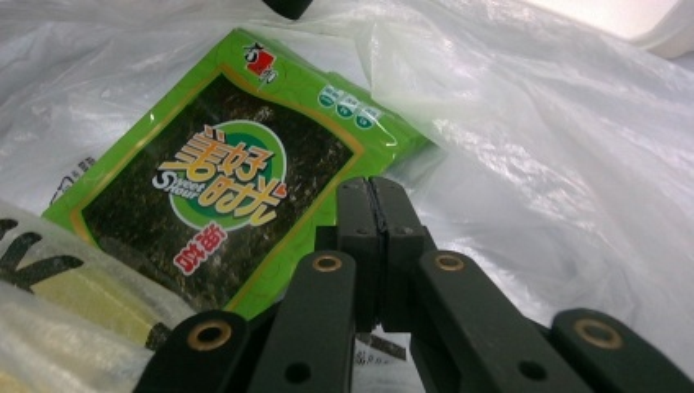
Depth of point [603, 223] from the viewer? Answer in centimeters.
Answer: 13.4 cm
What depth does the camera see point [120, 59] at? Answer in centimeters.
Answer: 21.0 cm
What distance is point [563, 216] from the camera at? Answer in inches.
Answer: 5.4 in
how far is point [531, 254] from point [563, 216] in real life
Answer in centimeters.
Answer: 2.1 cm
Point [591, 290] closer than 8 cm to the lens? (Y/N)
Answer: N
